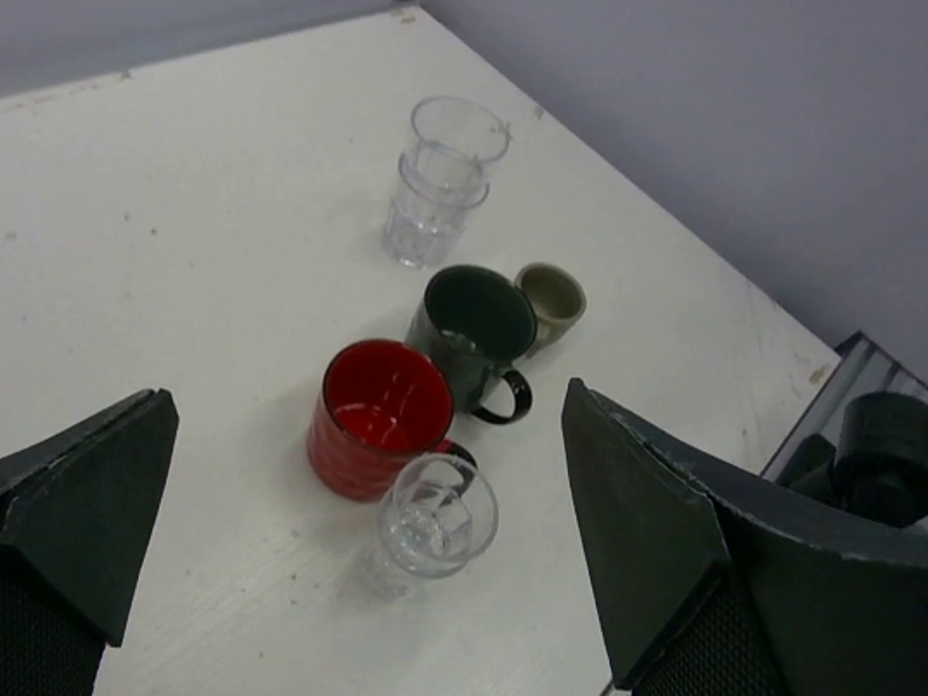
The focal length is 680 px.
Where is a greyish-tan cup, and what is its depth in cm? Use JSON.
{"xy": [554, 295], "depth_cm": 60.1}
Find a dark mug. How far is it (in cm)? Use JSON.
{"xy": [475, 322], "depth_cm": 52.7}
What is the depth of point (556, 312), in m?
0.600
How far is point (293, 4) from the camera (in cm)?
83.5
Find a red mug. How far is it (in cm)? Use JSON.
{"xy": [385, 400], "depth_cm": 51.3}
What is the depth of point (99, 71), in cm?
68.9
